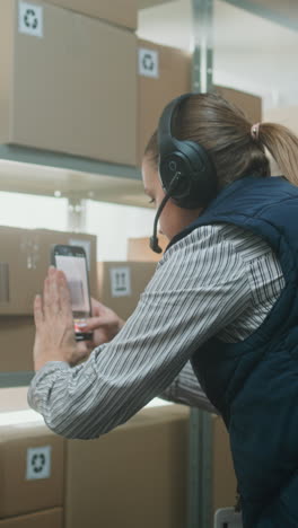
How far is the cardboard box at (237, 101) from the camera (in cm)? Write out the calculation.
Edge pixels: (214, 84), (260, 121)
True size ≈ 16.5 cm
Size in the image = √((260 - 214)² + (121 - 84)²) = 59 px
Focal length ≈ 690 px
Distance = focal length × true size / size in the image = 690 × 16.5 / 59 = 193.0 cm
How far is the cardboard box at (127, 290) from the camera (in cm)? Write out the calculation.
Edge pixels: (126, 261), (126, 319)
True size ≈ 14.4 cm
Size in the image = 319 - 261 = 58 px
Distance = focal length × true size / size in the image = 690 × 14.4 / 58 = 171.3 cm
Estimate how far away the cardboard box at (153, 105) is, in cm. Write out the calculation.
Edge pixels: (141, 39), (140, 164)
True size ≈ 31.2 cm
Size in the image = √((141 - 140)² + (164 - 39)²) = 125 px
Distance = focal length × true size / size in the image = 690 × 31.2 / 125 = 172.2 cm
